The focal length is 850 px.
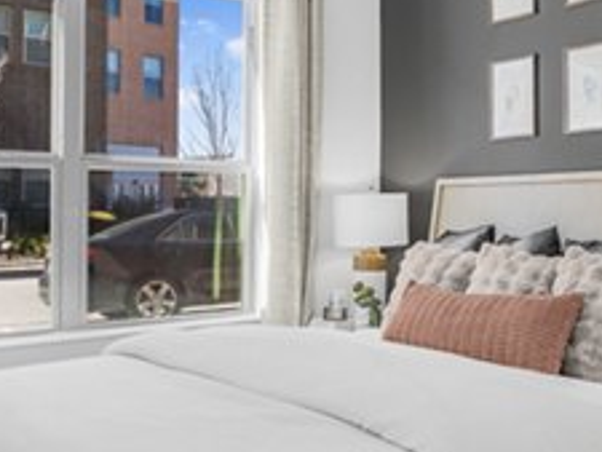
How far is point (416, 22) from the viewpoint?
4.59 m

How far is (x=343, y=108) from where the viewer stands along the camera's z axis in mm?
4760

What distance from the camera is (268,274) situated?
14.6 feet

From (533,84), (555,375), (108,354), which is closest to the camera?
(555,375)

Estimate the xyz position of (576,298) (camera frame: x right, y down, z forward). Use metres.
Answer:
(0.84, 0.22, 2.51)

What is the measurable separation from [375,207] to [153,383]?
79.5 inches

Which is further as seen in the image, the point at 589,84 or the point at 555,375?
the point at 589,84

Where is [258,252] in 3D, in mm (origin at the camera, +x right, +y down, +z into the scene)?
(-196, 137, 4548)

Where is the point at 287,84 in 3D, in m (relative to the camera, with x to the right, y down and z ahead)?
(-0.05, -0.73, 4.47)

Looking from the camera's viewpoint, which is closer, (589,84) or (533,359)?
(533,359)

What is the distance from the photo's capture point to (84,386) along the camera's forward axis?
2.58 m

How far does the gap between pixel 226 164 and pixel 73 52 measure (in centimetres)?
88

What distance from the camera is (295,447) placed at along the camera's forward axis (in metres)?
1.83

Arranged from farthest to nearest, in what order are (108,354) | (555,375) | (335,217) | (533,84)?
(335,217) → (533,84) → (108,354) → (555,375)

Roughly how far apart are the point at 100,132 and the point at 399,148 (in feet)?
5.01

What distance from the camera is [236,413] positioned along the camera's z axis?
2.17 m

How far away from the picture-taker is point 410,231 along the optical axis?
4.64m

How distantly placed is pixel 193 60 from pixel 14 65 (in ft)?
2.72

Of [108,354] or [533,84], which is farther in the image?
[533,84]

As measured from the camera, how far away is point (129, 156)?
14.2 feet

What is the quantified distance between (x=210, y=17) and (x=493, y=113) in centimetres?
155

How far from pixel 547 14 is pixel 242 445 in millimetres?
2646

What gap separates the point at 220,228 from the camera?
180 inches
